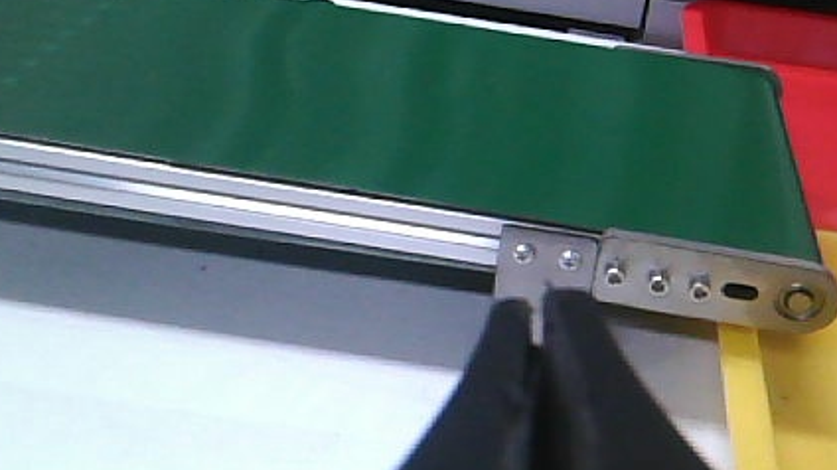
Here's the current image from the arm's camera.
Determine the left-right offset of the green conveyor belt at column 441, row 113 from the fingertips.
(A) 0.041 m right (B) 0.041 m left
(B)
How much does the wrist need to advance for the fingertips to be even with the green conveyor belt at column 441, row 113?
(A) 0.393 m (B) 0.258 m
(B)
